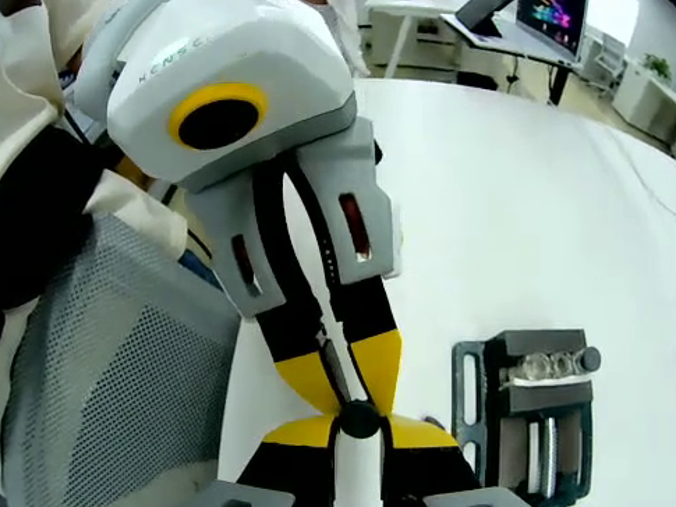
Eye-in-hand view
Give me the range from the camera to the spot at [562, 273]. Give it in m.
Estimated at 0.245 m.
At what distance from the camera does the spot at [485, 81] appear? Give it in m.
1.651 m, roughly.
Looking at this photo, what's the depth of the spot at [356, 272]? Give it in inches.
I'd say 4.4 in.
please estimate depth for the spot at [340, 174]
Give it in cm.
I'd estimate 11.1 cm.
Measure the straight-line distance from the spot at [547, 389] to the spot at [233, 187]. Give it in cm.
approx 22.4 cm
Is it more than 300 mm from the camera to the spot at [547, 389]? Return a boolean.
False
